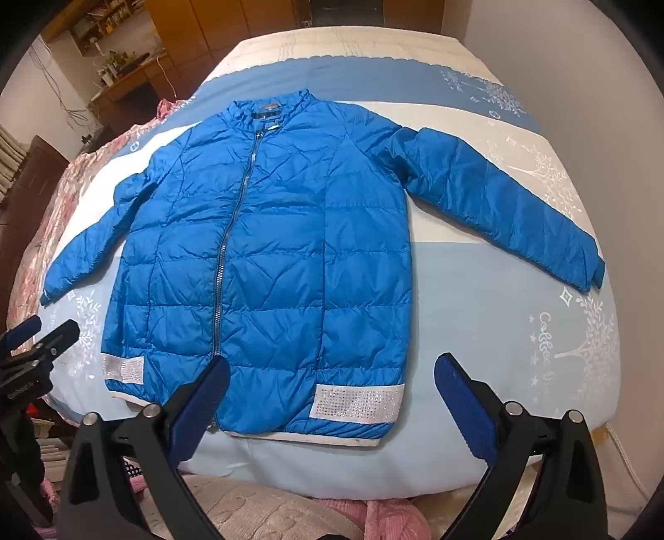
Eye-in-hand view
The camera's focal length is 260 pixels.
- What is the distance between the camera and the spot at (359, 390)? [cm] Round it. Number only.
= 24
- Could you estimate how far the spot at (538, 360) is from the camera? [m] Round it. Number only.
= 0.25
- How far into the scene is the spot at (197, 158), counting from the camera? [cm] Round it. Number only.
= 39
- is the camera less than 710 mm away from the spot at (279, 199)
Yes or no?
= Yes.
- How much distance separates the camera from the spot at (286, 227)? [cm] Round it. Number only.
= 31
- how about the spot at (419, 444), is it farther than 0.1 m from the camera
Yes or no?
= Yes.
